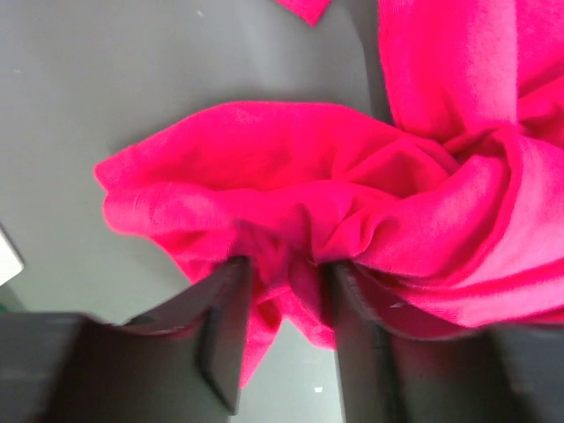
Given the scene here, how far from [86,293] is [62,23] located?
134 mm

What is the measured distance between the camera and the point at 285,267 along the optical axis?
131mm

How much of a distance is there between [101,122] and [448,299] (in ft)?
0.518

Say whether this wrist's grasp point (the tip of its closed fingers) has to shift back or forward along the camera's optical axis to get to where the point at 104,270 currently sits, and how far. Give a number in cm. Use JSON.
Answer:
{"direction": "forward", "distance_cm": 3.3}

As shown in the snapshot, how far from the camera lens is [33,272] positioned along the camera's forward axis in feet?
0.613

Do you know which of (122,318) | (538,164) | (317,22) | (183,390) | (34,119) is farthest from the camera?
(122,318)

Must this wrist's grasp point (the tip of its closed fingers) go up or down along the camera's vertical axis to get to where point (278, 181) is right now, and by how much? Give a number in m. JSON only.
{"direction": "up", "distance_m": 0.032}

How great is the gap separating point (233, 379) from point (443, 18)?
0.127 metres

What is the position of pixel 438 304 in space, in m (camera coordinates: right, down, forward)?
(0.053, 0.032, 0.119)

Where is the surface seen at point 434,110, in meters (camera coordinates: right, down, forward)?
(0.052, -0.035, 0.119)

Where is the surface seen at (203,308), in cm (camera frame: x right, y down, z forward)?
(-2.0, 2.3, 8.3)

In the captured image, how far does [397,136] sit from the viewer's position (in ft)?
0.415

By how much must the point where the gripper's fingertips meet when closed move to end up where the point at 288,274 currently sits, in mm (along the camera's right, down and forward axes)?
(0, 5, -17)

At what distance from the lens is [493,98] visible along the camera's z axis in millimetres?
104

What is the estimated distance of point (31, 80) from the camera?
0.479 ft

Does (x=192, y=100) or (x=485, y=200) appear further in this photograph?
(x=192, y=100)

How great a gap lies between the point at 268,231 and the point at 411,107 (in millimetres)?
68

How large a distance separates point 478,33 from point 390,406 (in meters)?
0.101

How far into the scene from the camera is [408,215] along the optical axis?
106 mm

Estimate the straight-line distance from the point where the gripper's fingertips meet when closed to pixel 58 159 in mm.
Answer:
117

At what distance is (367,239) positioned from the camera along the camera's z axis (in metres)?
0.112

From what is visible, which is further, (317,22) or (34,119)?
(34,119)

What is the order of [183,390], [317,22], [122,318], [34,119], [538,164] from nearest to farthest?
1. [183,390]
2. [538,164]
3. [317,22]
4. [34,119]
5. [122,318]

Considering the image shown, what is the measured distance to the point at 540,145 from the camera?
10.1 cm

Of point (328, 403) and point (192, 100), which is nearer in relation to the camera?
point (192, 100)

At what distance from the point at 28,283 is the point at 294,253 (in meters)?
0.161

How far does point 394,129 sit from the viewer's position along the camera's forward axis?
12.7 centimetres
